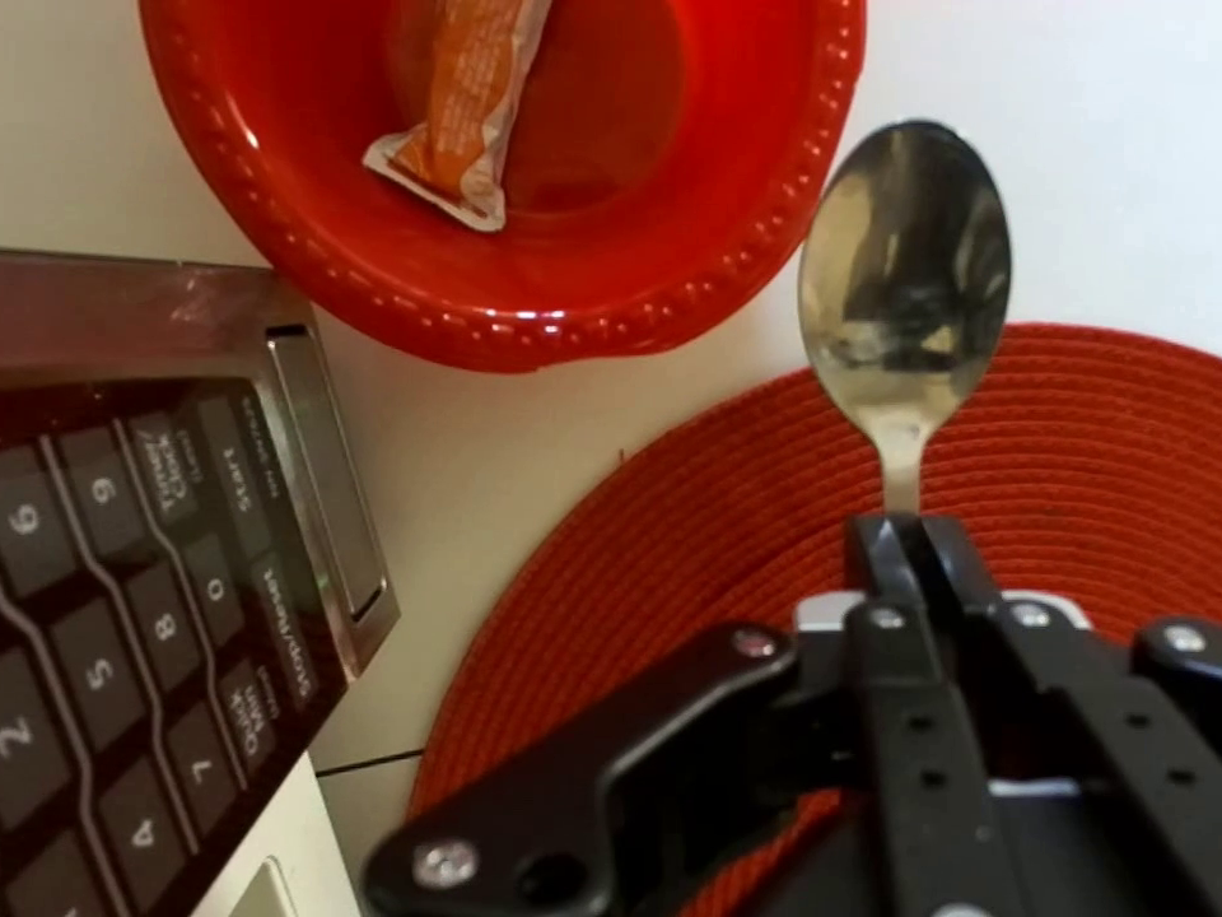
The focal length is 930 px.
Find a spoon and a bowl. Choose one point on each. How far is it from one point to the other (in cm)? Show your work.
Spoon: at (905, 266), depth ≈ 16.5 cm
Bowl: at (712, 164), depth ≈ 23.5 cm
Offset in the image plane ≈ 5.4 cm
Depth offset = 23.5 - 16.5 = 7.0 cm
Distance = √(offset in the image plane² + depth offset²) = √(5.4² + 7.0²) = 8.8 cm
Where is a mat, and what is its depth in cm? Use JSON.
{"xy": [1197, 510], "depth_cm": 28.6}
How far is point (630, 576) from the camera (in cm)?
26.9
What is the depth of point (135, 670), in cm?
12.5
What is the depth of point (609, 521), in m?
0.27
